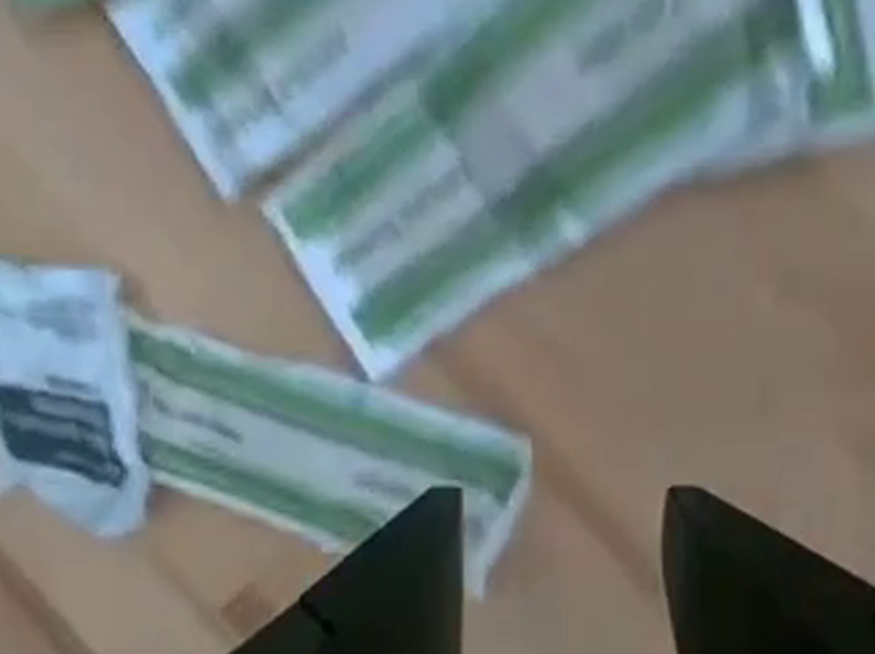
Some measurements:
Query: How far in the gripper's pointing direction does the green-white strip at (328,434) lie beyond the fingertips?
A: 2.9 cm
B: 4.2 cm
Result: B
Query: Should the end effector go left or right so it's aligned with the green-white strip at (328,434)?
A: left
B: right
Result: A
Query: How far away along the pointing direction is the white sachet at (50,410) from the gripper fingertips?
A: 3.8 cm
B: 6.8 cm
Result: B
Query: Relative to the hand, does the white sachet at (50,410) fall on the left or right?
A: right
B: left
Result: B
